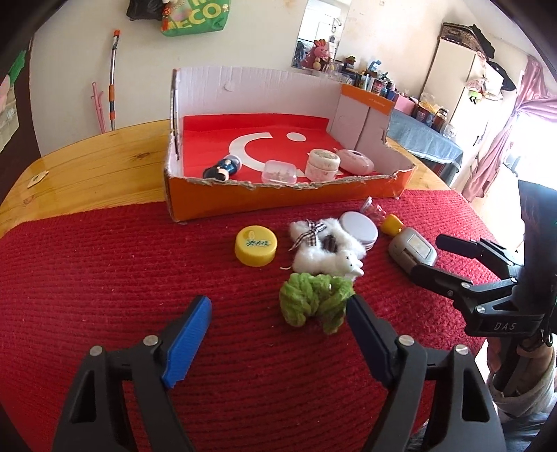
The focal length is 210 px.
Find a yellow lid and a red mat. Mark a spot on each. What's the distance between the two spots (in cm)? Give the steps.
Yellow lid: pixel (256, 245), depth ≈ 14.5 cm
Red mat: pixel (104, 278), depth ≈ 11.5 cm
Offset in the image plane ≈ 11.3 cm
Depth offset = 14.5 - 11.5 = 3.0 cm
Distance = √(offset in the image plane² + depth offset²) = √(11.3² + 3.0²) = 11.7 cm
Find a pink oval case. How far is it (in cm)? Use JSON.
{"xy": [355, 162], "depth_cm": 23.8}
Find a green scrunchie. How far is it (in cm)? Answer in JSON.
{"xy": [313, 301], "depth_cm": 11.5}
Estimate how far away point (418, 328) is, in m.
0.133
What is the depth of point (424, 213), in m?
0.250
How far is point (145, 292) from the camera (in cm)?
11.8
